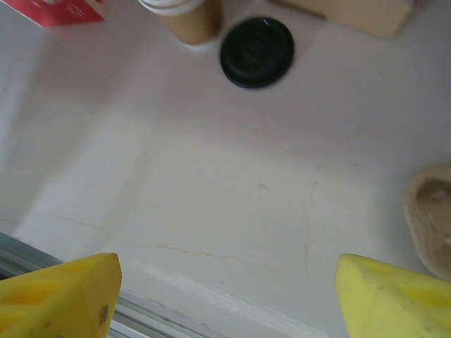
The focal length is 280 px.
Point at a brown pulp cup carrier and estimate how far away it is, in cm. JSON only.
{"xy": [428, 198], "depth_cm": 27.5}
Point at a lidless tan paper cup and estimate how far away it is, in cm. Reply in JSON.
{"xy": [193, 20], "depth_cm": 28.5}
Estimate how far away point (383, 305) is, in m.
0.067
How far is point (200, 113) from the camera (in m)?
0.340
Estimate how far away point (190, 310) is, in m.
0.315
